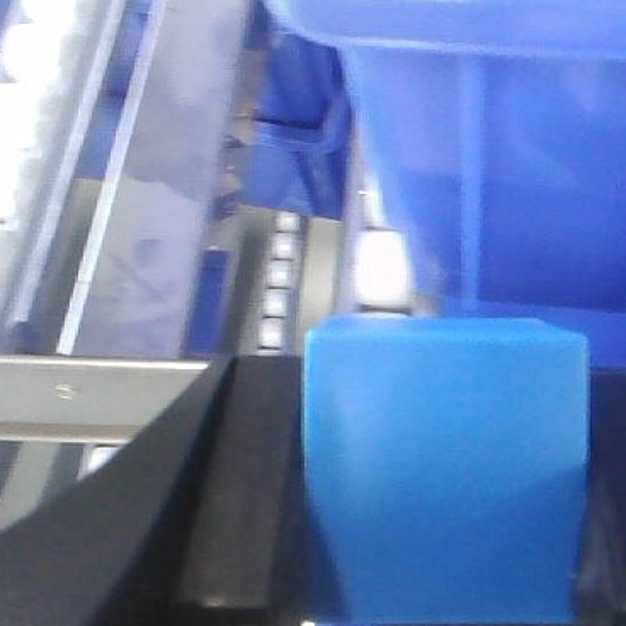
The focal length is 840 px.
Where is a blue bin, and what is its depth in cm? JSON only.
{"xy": [625, 97], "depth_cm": 20.4}
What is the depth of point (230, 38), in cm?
36.3
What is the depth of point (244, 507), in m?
0.089
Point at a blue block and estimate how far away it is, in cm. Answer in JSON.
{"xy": [449, 470], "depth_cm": 9.9}
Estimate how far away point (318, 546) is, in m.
0.101
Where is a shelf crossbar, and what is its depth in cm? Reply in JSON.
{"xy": [33, 395], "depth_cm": 30.3}
